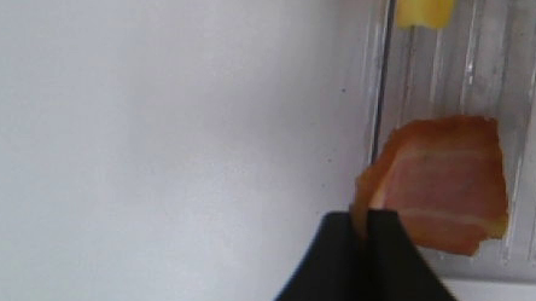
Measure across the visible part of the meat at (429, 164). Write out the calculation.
Real size ≈ 4.6 cm
Edge pixels: (429, 120), (429, 247)
Size in pixels = 247 - 120 = 127 px
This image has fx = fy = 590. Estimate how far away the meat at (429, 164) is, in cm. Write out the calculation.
Distance = focal length × real size / size in pixels = 590 × 4.6 / 127 = 21.4 cm
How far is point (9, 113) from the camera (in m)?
0.192
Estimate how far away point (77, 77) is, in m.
0.193
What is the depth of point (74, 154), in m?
0.196
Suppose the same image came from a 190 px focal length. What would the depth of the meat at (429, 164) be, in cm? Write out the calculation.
Distance = focal length × real size / size in pixels = 190 × 4.6 / 127 = 6.9 cm
